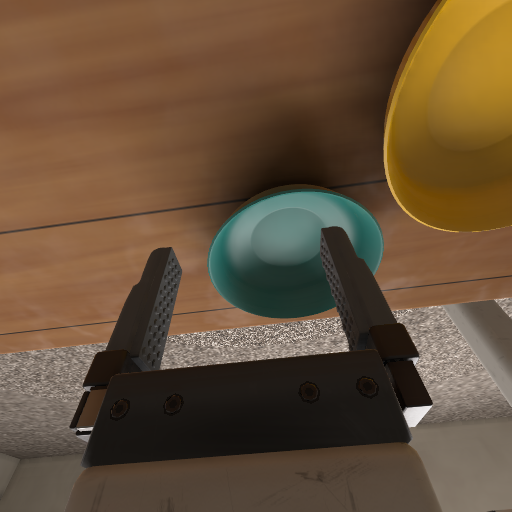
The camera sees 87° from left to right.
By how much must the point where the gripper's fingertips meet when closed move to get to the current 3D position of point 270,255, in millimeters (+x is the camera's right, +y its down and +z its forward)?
(18, 2, 127)

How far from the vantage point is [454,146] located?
0.195m

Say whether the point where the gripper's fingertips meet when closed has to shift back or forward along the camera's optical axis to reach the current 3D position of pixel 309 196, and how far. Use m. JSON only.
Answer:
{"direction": "forward", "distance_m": 0.080}

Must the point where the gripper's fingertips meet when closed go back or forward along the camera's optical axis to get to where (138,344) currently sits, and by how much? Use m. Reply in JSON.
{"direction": "back", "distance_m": 0.041}

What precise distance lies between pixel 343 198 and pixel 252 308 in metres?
0.134

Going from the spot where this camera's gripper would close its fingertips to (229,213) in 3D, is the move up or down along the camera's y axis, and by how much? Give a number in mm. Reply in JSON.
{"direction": "up", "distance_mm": 34}

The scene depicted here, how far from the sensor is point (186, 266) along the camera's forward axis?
0.272 metres

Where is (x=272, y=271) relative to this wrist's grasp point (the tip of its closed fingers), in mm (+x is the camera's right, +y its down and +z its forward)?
(20, 18, 139)

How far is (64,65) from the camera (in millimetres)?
159

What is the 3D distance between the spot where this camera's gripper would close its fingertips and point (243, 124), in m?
0.103

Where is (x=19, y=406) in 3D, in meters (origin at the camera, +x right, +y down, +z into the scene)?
(-2.133, 1.357, 2.436)

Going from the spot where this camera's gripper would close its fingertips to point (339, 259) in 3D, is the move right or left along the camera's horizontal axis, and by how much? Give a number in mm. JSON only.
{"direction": "right", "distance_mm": 37}

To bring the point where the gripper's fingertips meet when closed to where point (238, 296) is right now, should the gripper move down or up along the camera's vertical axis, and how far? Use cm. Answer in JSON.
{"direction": "down", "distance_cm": 4.1}

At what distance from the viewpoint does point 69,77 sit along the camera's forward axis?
0.163 meters

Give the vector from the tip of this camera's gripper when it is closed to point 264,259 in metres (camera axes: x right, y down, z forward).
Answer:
(0.012, 0.006, 0.130)

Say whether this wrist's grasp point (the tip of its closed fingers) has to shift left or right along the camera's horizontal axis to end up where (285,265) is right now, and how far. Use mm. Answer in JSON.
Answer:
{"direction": "right", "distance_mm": 33}

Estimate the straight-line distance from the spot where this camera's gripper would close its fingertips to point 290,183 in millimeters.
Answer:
107

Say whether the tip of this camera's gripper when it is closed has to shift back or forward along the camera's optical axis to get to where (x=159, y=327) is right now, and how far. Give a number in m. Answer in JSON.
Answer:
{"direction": "back", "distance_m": 0.028}

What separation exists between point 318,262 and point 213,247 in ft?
0.367
